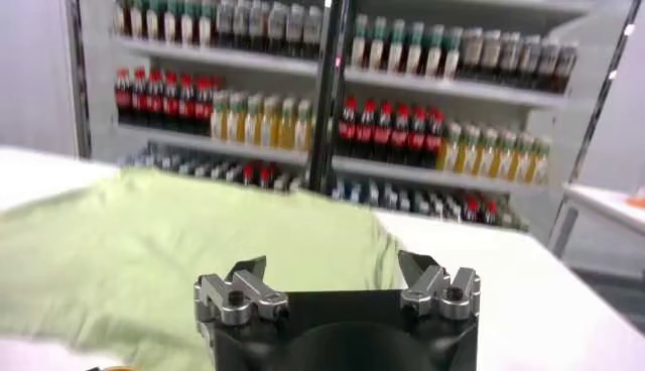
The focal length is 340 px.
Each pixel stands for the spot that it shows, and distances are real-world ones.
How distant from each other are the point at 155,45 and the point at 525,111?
1410 millimetres

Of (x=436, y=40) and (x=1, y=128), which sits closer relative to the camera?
(x=436, y=40)

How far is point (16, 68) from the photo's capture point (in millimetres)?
2074

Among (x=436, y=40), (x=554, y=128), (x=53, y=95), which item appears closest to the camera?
(x=436, y=40)

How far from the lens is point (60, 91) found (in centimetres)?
210.2

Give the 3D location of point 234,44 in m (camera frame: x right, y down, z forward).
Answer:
(-0.348, -0.548, 1.259)

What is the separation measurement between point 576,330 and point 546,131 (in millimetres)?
1242

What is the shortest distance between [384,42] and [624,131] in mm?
1594

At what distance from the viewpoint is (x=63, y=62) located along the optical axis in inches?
79.74

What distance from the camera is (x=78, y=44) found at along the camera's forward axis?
1.967 m

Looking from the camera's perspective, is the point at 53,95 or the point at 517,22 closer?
the point at 517,22

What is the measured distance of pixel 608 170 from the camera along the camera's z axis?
1923mm

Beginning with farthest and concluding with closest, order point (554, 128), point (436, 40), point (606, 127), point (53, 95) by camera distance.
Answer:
point (53, 95) → point (606, 127) → point (554, 128) → point (436, 40)

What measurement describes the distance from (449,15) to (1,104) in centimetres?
277.0

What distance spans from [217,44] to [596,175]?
7.112 feet

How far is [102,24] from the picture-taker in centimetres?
191.3

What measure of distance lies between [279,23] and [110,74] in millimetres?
1393

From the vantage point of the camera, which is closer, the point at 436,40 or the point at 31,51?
the point at 436,40

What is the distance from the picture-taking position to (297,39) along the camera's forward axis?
49.07 inches

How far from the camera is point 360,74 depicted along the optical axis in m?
1.150

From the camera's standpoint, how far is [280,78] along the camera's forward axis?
1.328 meters

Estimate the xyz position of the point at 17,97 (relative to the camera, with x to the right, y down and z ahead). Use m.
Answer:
(-2.002, -0.599, 2.153)

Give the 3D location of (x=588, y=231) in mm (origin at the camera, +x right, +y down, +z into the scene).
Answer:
(1579, 250, 1996)
